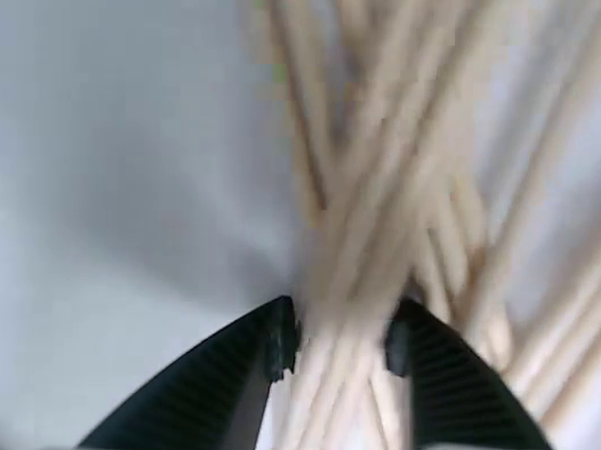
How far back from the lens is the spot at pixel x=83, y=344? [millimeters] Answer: I'd estimate 142 millimeters.
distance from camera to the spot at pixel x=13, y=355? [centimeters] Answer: Estimated at 14.5 centimeters.
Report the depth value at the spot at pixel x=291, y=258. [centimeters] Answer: The spot at pixel x=291, y=258 sits about 13.1 centimeters away.
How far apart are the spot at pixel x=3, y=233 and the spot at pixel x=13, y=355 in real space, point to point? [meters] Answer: approx 0.038 meters
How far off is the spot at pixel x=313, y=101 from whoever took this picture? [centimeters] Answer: Its depth is about 11.4 centimeters.
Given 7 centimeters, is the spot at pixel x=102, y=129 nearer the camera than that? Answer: No
